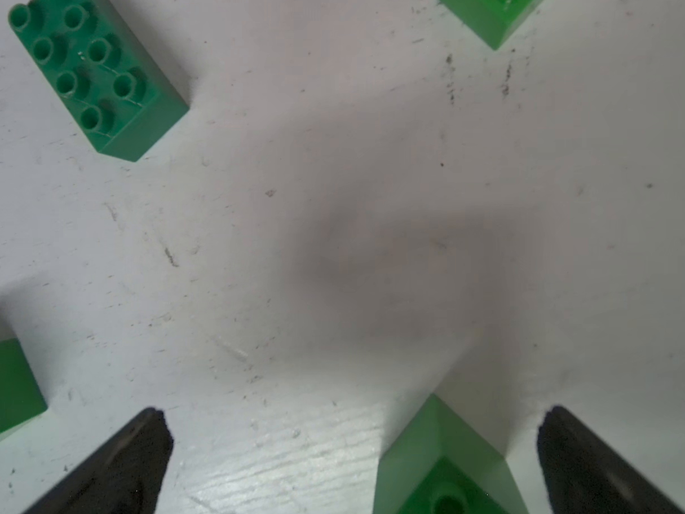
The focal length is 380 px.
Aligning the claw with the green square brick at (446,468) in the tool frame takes 23 mm to the right and 12 mm down.
